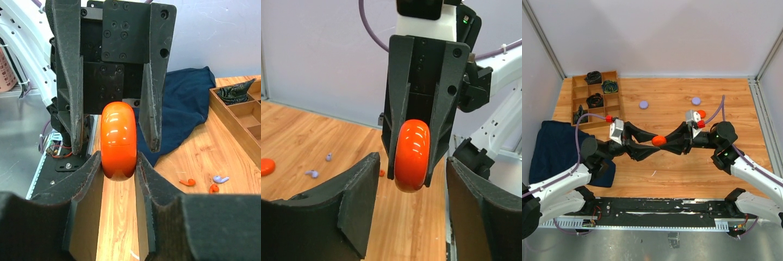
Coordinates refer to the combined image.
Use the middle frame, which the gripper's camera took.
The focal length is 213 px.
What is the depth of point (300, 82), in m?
0.80
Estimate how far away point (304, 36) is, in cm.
72.0
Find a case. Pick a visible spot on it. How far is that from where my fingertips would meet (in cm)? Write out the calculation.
Where the fingertips would meet: at (411, 158), depth ≈ 14.9 cm
Case: at (412, 155), depth ≈ 12.2 cm
Forward = object depth - fingertip depth = 12.2 - 14.9 = -2.7 cm
Right of the fingertips ≈ 0.1 cm
Down from the fingertips ≈ -0.5 cm
Straight-line distance = sqrt(forward^2 + right^2 + down^2) = sqrt((-2.7)^2 + 0.1^2 + (-0.5)^2) = 2.7 cm
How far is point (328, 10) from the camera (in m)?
0.67
